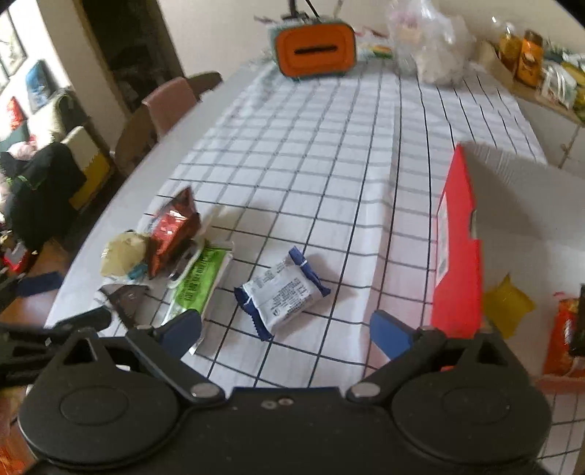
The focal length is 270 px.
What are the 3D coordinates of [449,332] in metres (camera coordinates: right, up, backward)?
(0.120, -0.062, -0.169)

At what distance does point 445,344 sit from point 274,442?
0.211 feet

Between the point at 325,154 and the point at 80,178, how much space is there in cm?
175.4

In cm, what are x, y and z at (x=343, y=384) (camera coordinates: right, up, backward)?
(4.9, -12.1, -21.5)

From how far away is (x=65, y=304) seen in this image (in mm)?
319

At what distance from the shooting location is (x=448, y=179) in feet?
0.82

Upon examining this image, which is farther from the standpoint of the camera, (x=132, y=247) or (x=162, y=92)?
(x=162, y=92)

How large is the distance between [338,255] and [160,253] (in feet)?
0.68

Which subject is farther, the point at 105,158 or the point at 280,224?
the point at 105,158

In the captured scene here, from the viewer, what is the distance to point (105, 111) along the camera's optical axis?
1.55 metres

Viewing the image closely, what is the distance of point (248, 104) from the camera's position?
530 millimetres

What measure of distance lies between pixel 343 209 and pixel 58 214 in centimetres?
174.4

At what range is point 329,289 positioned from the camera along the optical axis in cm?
25.7

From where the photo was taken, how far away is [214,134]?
48.2 cm

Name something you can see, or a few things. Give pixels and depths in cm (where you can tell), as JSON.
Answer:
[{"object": "red box", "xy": [456, 240], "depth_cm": 20.0}, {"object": "orange packet", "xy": [563, 335]}, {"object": "yellow packet", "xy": [506, 305], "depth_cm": 20.2}]

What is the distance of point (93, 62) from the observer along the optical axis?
1265 mm

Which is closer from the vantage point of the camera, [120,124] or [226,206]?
[226,206]

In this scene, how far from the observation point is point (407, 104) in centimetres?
45.3
